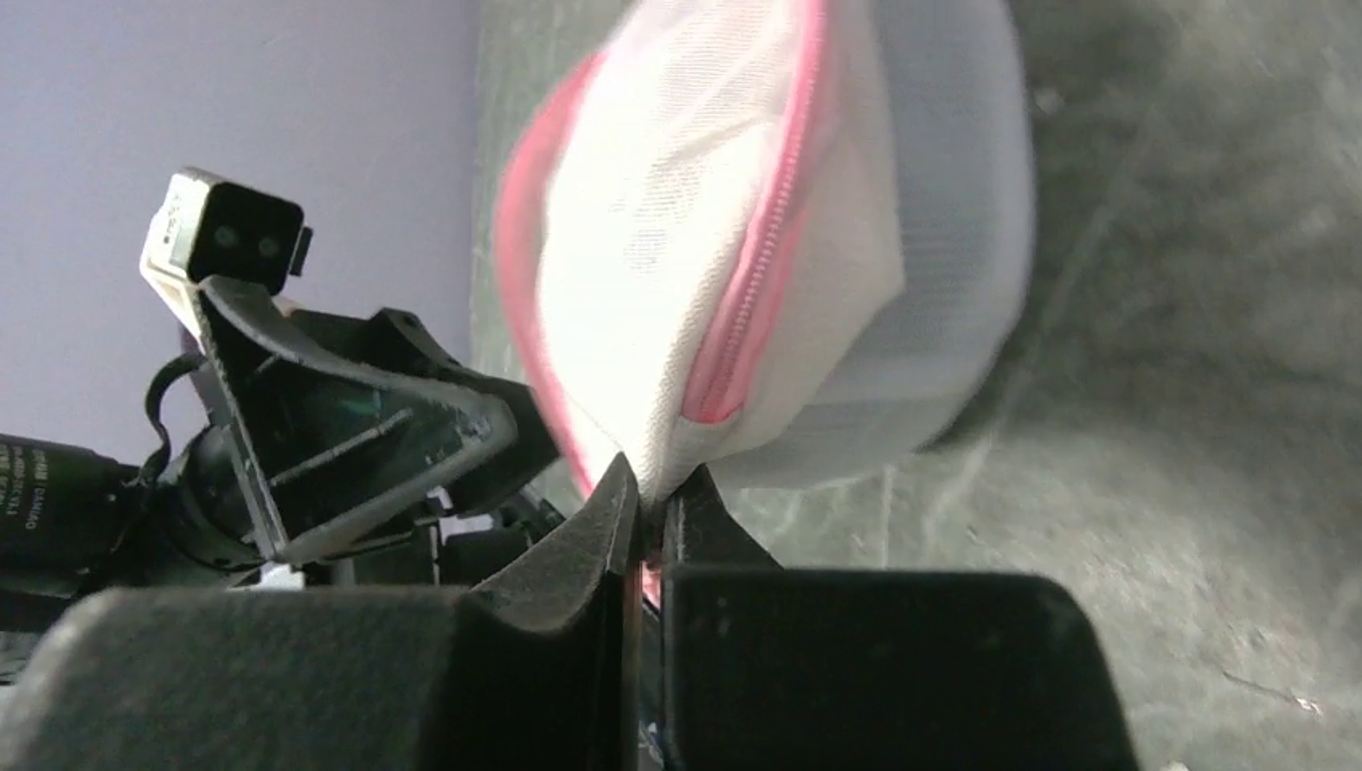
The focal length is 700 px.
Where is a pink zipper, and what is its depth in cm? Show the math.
Location: (744, 317)
Edges: (708, 423), (825, 48)
Apparent size = √((825 − 708)² + (423 − 48)²) = 393 px
Physical size ≈ 6.1 cm
Distance = focal length × physical size / apparent size = 700 × 6.1 / 393 = 10.9 cm
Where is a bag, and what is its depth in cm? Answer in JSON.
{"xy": [763, 225], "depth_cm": 10.2}
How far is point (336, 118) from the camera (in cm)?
64.7
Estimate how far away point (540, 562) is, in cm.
8.7
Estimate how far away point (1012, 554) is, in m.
0.18
